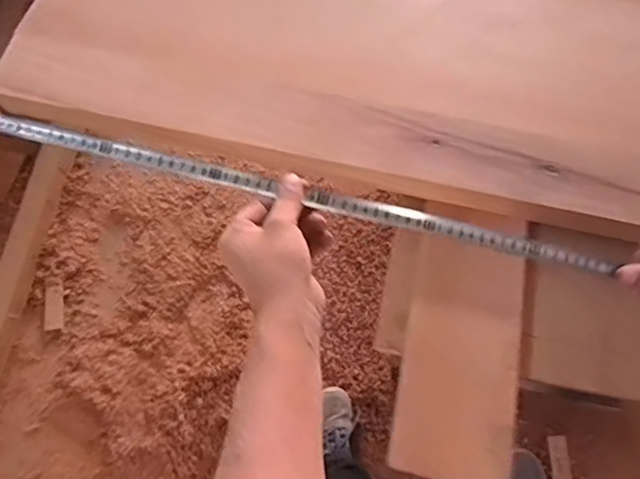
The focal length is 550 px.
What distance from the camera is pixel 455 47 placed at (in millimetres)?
717

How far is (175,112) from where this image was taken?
2.433 ft

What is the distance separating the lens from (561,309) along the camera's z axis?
26.85 inches

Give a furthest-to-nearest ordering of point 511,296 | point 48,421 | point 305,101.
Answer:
point 48,421 → point 305,101 → point 511,296

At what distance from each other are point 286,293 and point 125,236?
1.306 metres

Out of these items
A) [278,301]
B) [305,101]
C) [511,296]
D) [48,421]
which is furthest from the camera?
[48,421]

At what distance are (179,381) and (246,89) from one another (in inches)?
37.49

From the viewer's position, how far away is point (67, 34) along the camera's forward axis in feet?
2.623

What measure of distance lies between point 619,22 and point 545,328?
433mm

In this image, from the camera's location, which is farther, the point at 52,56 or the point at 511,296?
the point at 52,56

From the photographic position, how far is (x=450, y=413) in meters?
0.636

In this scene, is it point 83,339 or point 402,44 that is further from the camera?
point 83,339

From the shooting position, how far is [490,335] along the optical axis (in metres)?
0.649

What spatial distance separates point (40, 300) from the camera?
1568 mm

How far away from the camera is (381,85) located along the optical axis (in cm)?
71.3

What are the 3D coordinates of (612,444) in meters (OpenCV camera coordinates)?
(0.707, 0.496, 1.305)

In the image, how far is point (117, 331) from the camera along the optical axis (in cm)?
152.9

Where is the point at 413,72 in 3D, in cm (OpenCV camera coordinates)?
(12.4, -22.0, 70.9)

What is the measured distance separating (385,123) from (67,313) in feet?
3.964

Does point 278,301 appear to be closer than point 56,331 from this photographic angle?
Yes

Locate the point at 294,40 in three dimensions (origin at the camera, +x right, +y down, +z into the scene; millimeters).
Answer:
(-35, -277, 757)

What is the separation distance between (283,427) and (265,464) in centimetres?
2.7

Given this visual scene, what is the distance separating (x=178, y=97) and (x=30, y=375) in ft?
3.586
